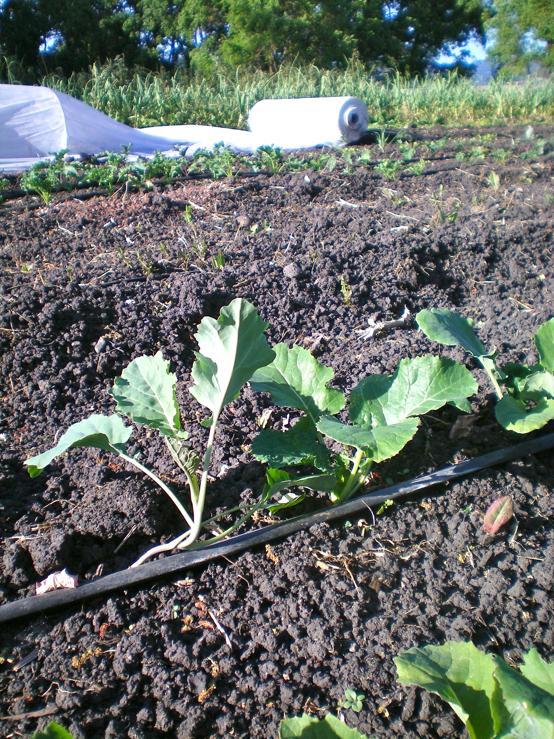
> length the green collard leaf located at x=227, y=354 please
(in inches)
Roughly 3.9 in at its longest.
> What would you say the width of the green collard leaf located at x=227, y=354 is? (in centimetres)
About 6.5 cm.
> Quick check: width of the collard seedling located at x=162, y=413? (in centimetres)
I'd estimate 24.9 cm.
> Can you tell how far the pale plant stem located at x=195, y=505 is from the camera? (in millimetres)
Its depth is about 517 mm.
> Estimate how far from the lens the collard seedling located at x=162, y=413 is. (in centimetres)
Around 52.6 cm.
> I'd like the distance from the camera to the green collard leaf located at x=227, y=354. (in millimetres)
Close to 484 mm.
